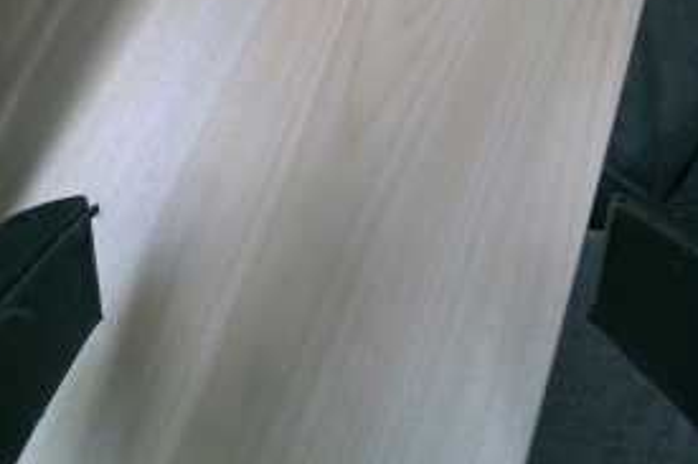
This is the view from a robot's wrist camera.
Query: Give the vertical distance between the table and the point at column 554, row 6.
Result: 0.0 centimetres
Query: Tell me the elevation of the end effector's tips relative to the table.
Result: 2.8 centimetres
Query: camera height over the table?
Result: 13.6 centimetres
